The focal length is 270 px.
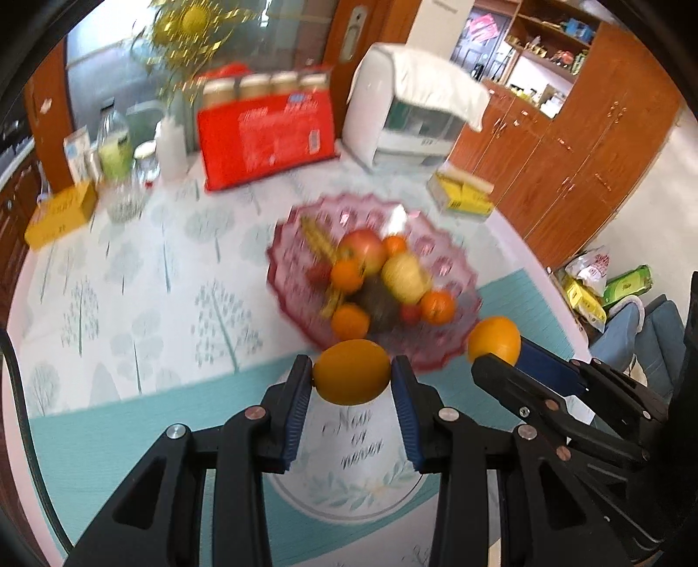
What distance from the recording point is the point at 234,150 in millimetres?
375

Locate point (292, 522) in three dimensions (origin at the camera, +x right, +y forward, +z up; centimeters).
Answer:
(-5.6, 19.7, -23.2)

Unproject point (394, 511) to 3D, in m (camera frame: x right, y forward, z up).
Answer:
(0.052, 0.223, -0.239)

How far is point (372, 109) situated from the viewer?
0.440m

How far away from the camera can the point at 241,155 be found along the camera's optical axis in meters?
0.388

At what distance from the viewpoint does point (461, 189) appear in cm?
50.9

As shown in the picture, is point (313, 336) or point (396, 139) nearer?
point (313, 336)

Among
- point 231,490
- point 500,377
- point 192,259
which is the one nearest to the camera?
point 231,490

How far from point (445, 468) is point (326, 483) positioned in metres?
0.228

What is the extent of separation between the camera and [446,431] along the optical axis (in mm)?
69

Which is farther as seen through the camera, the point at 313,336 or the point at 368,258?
the point at 368,258

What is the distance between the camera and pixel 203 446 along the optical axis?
0.064 m

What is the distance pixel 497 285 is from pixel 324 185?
386 mm

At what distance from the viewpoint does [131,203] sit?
338 millimetres

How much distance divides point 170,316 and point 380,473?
1.024 feet

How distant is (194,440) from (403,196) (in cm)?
55.8

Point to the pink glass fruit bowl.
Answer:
[291,220]

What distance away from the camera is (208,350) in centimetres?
27.8
